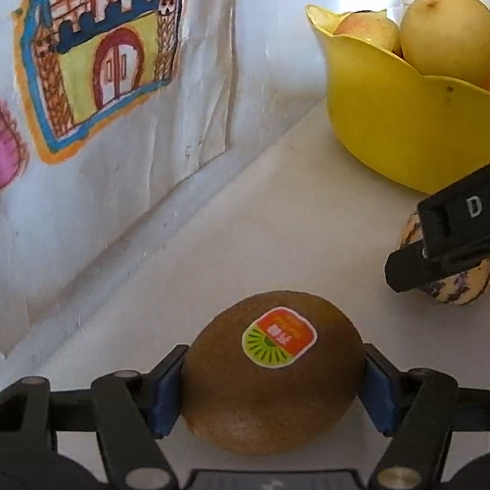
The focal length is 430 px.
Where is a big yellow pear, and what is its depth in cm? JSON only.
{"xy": [452, 38], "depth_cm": 17.7}
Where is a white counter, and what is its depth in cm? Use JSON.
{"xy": [299, 220], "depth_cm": 24.7}
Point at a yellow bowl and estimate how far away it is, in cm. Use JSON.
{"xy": [443, 127], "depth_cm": 21.9}
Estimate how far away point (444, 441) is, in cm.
6.8
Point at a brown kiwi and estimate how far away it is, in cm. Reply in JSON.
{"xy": [270, 370], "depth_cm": 11.3}
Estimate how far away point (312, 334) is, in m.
0.12
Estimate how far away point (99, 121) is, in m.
0.14
